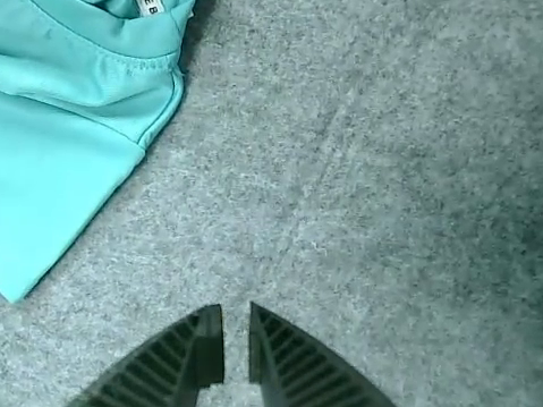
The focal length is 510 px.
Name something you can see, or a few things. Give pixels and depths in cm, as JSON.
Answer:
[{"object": "bright teal cloth shirt", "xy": [26, 128], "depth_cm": 24.8}]

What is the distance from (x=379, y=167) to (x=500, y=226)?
2.32 inches

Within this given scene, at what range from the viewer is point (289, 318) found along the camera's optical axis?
0.783ft

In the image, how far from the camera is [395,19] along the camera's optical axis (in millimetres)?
238

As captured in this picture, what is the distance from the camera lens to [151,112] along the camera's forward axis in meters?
0.243

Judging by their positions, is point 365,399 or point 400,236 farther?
point 400,236

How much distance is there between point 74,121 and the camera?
0.247 meters

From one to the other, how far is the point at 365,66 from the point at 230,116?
0.066 m

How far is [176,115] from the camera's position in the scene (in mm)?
248

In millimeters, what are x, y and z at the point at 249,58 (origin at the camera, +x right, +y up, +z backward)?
(-10, 68, -246)

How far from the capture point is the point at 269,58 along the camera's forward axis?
245 millimetres

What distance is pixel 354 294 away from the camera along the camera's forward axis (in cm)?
23.6

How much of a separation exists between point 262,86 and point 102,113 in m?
0.077

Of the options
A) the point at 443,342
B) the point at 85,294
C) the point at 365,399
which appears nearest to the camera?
the point at 365,399

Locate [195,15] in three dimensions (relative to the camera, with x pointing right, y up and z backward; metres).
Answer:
(-0.036, 0.090, -0.249)

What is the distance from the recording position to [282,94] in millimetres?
243

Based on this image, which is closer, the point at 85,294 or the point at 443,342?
the point at 443,342

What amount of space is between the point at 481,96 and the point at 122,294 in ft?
0.625
